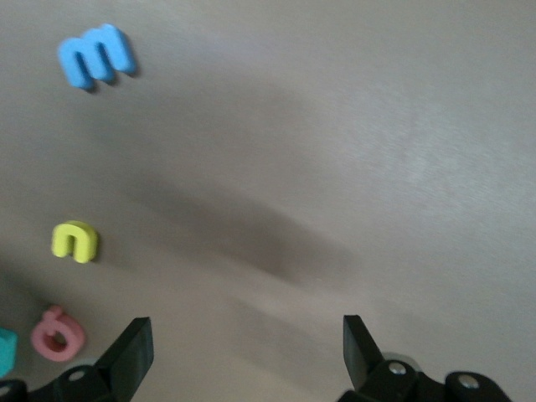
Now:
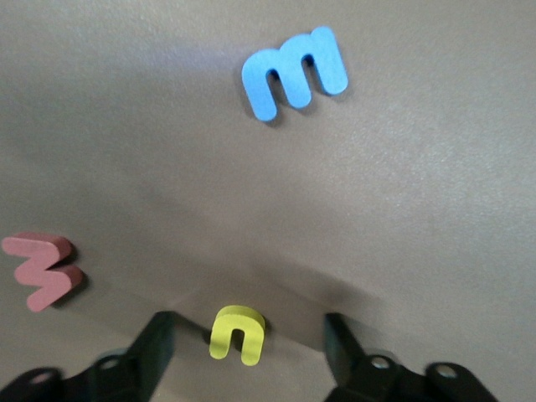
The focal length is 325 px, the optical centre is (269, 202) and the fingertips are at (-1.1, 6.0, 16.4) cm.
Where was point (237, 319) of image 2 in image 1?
[72, 229]
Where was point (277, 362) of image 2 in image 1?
[107, 265]
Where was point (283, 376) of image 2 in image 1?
[112, 276]
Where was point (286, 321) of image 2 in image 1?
[123, 237]
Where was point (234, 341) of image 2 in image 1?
[70, 244]
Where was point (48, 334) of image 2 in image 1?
out of view
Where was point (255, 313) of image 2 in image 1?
[88, 227]
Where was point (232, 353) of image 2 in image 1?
[68, 253]
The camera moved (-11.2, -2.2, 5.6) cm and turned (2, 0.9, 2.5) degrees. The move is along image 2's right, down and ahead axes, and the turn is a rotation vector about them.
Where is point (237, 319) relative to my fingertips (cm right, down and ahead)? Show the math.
In image 1: (72, 229)
Lens distortion: small
With the camera's turn undone = (72, 229) rotated by (-2, -0.9, -2.5) degrees = (66, 250)
Parallax in x = 66 - 237 = -171 px
Pixels from centre = 66 - 269 = -203 px
Depth = (focal length * move right - pixels from centre * move ahead) / parallax = (325 * (-11.2) - (-203) * 5.6) / (-171) = (-3640 - (-1136.8)) / (-171) = -2503.2 / (-171) = 14.6 cm
Right of the camera = (x - centre x) * depth / focal length = (237 - 269) * 14.6 / 325 = -1.4 cm
Down from the camera = (y - centre y) * depth / focal length = (319 - 202) * 14.6 / 325 = 5.3 cm
Offset = (right, down, depth) - fingertips = (-1.4, 5.3, 14.6) - (-1.1, 6.0, 16.4) = (-0.3, -0.7, -1.8) cm
Between the fingers? yes
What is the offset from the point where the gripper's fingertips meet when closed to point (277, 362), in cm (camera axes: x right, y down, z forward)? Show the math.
In image 1: (107, 265)
Lens distortion: small
With the camera's turn undone = (107, 265) rotated by (-2, -0.9, -2.5) degrees = (102, 285)
Parallax in x = 102 - 277 = -175 px
Pixels from centre = 102 - 269 = -167 px
Depth = (focal length * move right - pixels from centre * move ahead) / parallax = (325 * (-11.2) - (-167) * 5.6) / (-175) = (-3640 - (-935.2)) / (-175) = -2704.8 / (-175) = 15.5 cm
Right of the camera = (x - centre x) * depth / focal length = (277 - 269) * 15.5 / 325 = 0.4 cm
Down from the camera = (y - centre y) * depth / focal length = (362 - 202) * 15.5 / 325 = 7.6 cm
Offset = (right, down, depth) - fingertips = (0.4, 7.6, 15.5) - (-1.1, 6.0, 16.4) = (1.5, 1.6, -0.9) cm
Between the fingers? maybe
